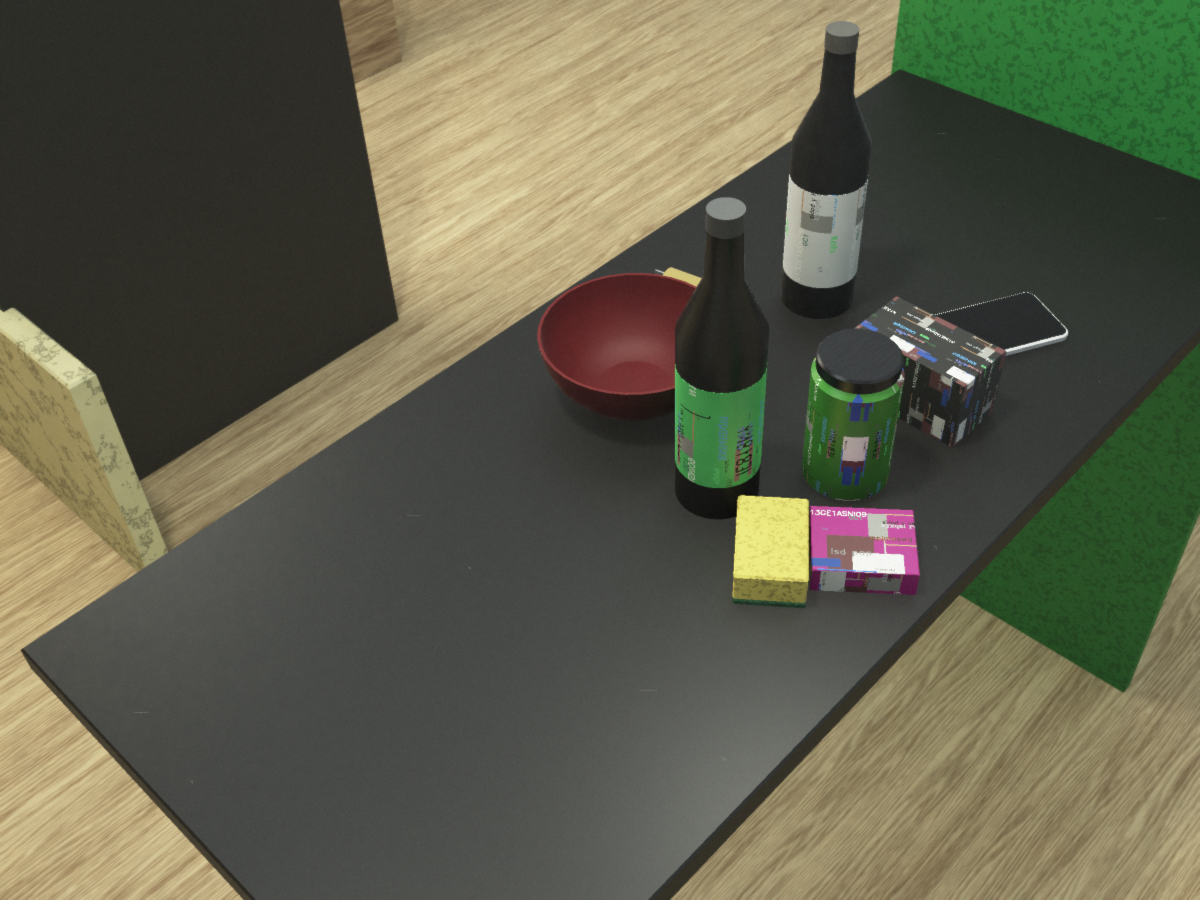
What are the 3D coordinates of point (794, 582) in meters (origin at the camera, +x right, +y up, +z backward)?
(0.158, -0.108, -1.065)

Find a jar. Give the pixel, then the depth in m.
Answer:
[852, 414], 1.094 m

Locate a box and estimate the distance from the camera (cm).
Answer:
[940, 370], 117.8 cm

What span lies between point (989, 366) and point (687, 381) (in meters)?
0.303

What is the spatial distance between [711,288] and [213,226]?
5.097 ft

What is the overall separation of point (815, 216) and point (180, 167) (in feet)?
4.430

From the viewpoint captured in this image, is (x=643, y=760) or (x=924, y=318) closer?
(x=643, y=760)

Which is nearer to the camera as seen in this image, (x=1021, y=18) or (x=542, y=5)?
(x=1021, y=18)

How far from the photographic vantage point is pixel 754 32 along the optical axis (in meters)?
3.684

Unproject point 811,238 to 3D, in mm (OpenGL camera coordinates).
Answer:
(209, 209, -1294)

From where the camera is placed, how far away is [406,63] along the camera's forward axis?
3.634 meters

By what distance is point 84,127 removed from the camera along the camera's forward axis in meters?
2.064

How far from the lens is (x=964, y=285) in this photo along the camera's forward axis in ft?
4.560

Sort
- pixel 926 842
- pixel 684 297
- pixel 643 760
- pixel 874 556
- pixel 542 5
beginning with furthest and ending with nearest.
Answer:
1. pixel 542 5
2. pixel 926 842
3. pixel 684 297
4. pixel 874 556
5. pixel 643 760

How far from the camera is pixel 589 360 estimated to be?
51.54 inches

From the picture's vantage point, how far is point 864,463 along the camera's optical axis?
1.133 meters

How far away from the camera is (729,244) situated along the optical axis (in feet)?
3.235

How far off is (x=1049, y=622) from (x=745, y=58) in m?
2.028

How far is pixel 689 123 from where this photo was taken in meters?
3.346
